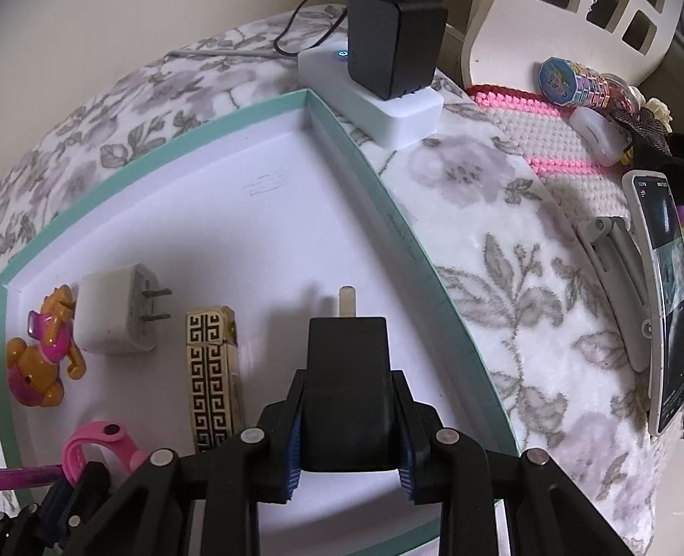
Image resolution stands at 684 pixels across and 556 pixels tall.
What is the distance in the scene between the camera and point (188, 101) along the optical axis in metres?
0.214

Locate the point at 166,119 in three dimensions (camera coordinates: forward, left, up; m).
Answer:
(0.207, 0.151, 0.140)

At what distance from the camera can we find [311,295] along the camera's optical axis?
0.143m

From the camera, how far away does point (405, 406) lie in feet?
0.283

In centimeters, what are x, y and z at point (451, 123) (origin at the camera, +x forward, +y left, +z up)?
(19.3, -7.9, 11.4)

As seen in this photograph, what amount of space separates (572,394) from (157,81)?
0.450 m

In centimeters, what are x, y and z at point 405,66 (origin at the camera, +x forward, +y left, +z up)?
(13.7, -3.5, 11.8)

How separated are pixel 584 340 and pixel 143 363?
0.244 metres

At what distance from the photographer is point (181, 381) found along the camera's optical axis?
128 millimetres

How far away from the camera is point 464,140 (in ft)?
0.611

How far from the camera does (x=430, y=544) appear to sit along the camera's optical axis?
0.097 meters

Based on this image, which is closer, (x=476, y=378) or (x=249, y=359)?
(x=476, y=378)

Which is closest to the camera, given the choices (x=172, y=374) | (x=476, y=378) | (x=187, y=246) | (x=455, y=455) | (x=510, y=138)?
(x=455, y=455)

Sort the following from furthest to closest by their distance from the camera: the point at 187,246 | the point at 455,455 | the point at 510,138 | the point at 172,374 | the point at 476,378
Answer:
the point at 510,138 > the point at 187,246 > the point at 172,374 > the point at 476,378 > the point at 455,455

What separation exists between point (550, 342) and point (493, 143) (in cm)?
14.3

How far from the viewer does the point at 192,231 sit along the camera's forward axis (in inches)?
6.28

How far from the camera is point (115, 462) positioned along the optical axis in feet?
0.359

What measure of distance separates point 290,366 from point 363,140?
0.475 feet

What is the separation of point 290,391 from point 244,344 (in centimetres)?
5.0

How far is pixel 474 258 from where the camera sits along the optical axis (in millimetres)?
152

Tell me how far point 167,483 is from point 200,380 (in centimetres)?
6.4

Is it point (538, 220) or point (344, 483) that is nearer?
point (344, 483)

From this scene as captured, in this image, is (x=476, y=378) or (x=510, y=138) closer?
(x=476, y=378)
